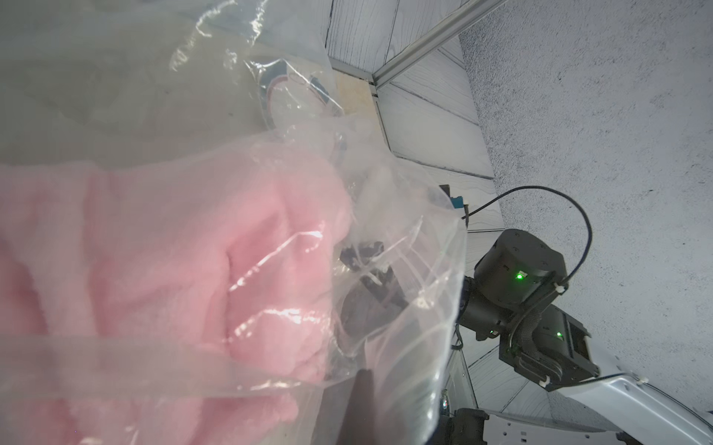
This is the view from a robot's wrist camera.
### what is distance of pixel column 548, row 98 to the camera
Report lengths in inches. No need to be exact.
22 inches

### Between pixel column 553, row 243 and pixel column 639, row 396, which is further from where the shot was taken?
Pixel column 553, row 243

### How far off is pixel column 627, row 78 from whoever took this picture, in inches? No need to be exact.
19 inches

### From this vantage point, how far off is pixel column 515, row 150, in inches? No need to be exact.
24 inches

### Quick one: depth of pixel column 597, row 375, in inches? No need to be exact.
11 inches

